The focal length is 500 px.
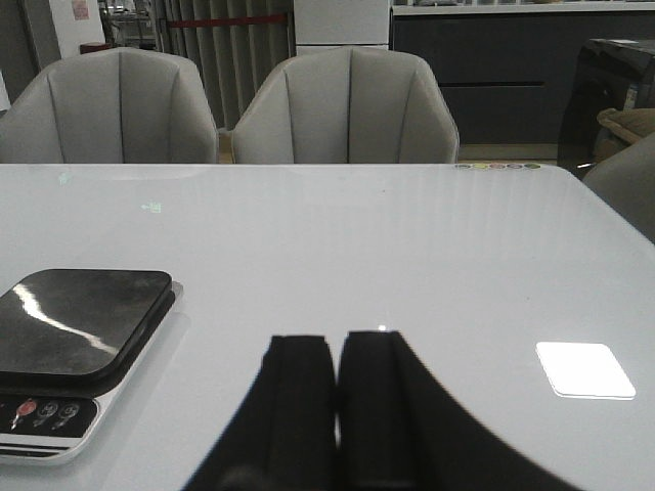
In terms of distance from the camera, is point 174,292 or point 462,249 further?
point 462,249

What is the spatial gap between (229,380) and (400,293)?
7.54 inches

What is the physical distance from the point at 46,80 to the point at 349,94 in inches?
26.98

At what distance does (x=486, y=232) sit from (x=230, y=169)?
45.2 cm

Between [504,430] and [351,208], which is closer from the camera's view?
[504,430]

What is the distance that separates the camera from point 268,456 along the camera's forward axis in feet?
0.268

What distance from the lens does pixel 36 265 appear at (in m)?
0.565

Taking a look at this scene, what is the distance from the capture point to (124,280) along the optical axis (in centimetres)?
45.0

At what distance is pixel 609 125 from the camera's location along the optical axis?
155.4 cm

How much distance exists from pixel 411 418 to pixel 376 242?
50.6 centimetres

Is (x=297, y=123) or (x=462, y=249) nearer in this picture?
(x=462, y=249)

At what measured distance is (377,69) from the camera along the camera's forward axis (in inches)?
44.51

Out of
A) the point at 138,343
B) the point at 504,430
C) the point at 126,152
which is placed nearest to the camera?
the point at 504,430

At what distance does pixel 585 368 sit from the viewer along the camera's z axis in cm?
39.2

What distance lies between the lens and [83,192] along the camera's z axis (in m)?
0.778

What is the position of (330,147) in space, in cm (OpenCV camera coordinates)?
(1.3, -20.0, 117.1)

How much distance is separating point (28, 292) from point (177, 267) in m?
0.148

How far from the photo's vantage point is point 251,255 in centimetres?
57.5

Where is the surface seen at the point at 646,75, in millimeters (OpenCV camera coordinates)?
(991, -488, 1563)

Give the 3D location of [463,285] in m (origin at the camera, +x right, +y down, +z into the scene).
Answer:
(0.139, 0.052, 0.505)

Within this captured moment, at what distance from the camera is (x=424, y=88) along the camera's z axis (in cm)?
106.7

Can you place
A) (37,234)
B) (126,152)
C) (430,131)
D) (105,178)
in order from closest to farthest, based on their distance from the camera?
(37,234), (105,178), (430,131), (126,152)

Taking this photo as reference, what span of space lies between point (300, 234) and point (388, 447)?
1.758ft
